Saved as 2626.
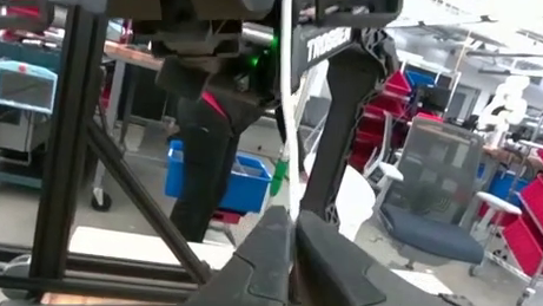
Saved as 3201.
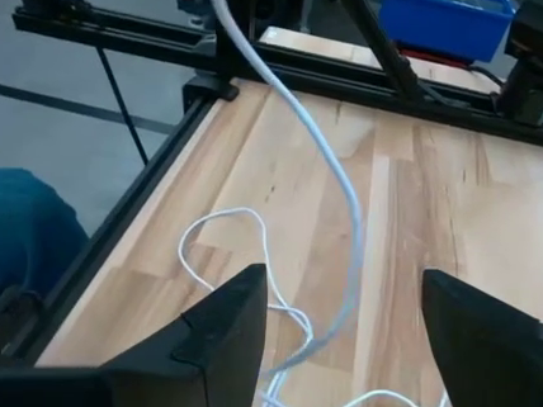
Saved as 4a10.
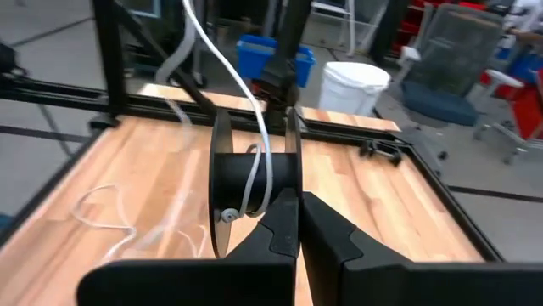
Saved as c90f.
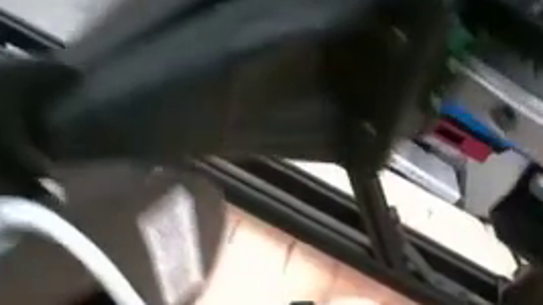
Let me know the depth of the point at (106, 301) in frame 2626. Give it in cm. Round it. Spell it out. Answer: Forty-nine centimetres.
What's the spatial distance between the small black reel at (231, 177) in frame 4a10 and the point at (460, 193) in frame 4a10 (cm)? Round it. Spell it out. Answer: Two hundred twenty-seven centimetres.
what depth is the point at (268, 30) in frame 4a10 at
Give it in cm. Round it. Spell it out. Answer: Two hundred sixty-seven centimetres.
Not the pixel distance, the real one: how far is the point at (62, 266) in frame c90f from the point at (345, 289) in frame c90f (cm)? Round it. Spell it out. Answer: Forty-six centimetres.
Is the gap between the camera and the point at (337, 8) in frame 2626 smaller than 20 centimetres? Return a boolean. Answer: True
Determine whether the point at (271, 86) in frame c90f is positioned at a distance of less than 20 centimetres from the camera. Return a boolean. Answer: True
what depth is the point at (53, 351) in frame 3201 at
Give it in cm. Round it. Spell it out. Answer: Twenty-five centimetres.
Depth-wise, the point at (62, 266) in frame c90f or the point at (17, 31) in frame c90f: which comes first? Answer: The point at (62, 266) in frame c90f.
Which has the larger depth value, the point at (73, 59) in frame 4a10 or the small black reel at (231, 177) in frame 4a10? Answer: The point at (73, 59) in frame 4a10.
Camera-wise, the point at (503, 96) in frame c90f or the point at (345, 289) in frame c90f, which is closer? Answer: The point at (503, 96) in frame c90f.
